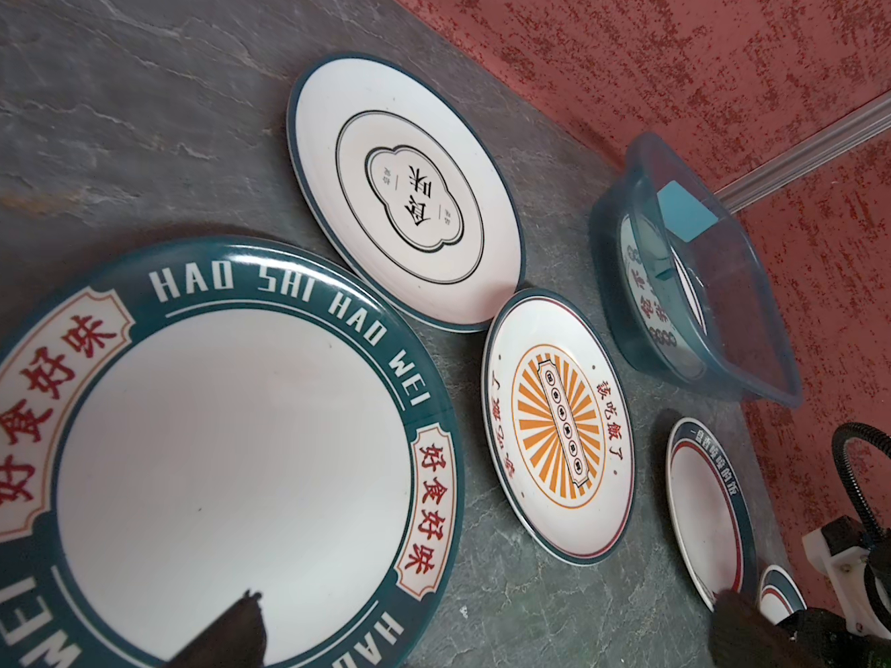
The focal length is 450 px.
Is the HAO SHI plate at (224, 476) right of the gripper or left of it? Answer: left
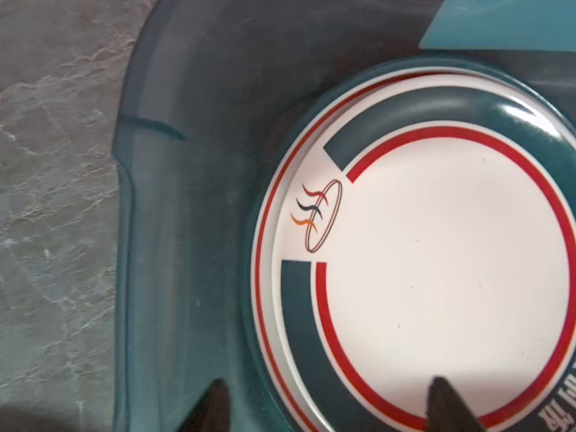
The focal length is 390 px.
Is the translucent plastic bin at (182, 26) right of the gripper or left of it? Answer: left
